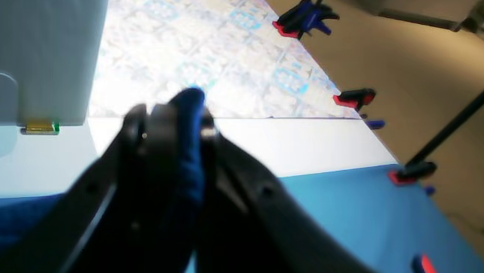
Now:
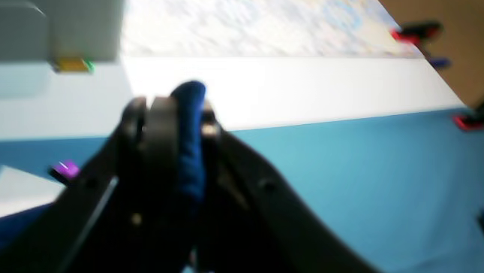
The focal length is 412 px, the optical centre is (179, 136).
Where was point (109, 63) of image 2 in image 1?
[75, 124]
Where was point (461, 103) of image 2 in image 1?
[394, 160]
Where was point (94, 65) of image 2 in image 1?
[61, 126]
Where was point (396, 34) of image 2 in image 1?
[337, 98]
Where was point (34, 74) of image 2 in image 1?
[2, 134]
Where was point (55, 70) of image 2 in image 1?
[23, 130]
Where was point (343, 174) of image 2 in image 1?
hidden
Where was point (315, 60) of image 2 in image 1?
[265, 122]
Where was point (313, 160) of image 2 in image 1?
hidden
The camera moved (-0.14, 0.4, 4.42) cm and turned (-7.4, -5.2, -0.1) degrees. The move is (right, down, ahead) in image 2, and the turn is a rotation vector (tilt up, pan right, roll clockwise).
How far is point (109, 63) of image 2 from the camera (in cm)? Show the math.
Same point in image 1: (75, 124)
Lens distortion: small
Without the rotation = (75, 124) rotated by (7.4, 5.2, 0.1) degrees = (113, 71)
Disparity in y = 71 − 63 = 8 px, too small to triangulate
Depth ≈ 59.0 cm
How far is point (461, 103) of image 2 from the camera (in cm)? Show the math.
Same point in image 1: (394, 160)
Lens distortion: small
Without the rotation = (394, 160) rotated by (7.4, 5.2, 0.1) degrees = (444, 107)
Disparity in x = 444 − 461 = -17 px
Pixels from centre = 444 − 179 = 265 px
Depth = (focal length × move right − pixels from centre × move ahead) / disparity = (412 × (-0.14) − 265 × 4.42) / (-17) = (-57.68 − 1171.3) / (-17) = -1228.98 / (-17) = 72.3 cm
